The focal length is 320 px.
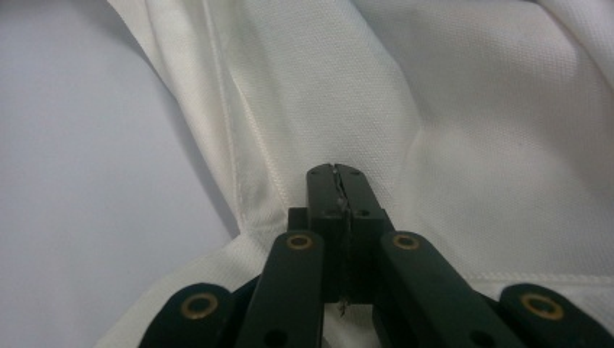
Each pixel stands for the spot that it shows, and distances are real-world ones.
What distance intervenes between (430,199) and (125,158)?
15.5 cm

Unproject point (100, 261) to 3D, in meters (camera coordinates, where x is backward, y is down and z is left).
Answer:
(-0.148, 0.042, 0.098)

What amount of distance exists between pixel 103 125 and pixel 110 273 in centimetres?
8.6

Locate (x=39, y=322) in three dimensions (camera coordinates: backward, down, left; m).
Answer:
(-0.139, 0.066, 0.119)

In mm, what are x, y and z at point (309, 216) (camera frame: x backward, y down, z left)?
(-85, 12, -1)

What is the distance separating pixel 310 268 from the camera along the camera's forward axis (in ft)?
0.21

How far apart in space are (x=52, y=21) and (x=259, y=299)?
26.9 cm

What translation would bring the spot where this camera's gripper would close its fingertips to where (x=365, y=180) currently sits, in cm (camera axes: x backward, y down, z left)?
(1.2, -0.4, -1.0)

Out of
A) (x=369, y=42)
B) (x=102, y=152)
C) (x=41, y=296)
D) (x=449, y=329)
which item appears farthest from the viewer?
(x=102, y=152)

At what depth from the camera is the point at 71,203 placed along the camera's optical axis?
0.529 ft

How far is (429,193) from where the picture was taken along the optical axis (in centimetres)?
12.5

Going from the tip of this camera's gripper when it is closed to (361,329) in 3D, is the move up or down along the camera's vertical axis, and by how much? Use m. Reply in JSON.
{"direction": "down", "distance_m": 0.038}

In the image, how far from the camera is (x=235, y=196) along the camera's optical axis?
0.13 meters

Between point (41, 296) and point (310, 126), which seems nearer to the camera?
point (310, 126)

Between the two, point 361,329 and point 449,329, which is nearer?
point 449,329

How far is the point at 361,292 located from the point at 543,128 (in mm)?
95

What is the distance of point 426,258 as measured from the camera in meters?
0.07

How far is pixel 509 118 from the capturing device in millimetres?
122

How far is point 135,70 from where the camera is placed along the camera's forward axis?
0.20 metres

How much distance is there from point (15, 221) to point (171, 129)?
8.9 centimetres

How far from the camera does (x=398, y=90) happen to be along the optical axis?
0.394ft

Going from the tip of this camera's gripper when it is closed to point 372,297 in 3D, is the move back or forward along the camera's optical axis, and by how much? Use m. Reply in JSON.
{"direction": "back", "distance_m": 0.031}

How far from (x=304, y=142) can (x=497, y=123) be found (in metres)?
0.07

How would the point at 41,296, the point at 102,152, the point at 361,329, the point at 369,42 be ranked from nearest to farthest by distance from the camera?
1. the point at 361,329
2. the point at 369,42
3. the point at 41,296
4. the point at 102,152

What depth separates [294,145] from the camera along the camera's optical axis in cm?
12.6

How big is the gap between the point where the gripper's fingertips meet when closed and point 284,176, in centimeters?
2.4

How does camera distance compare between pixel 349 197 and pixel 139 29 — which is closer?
pixel 349 197
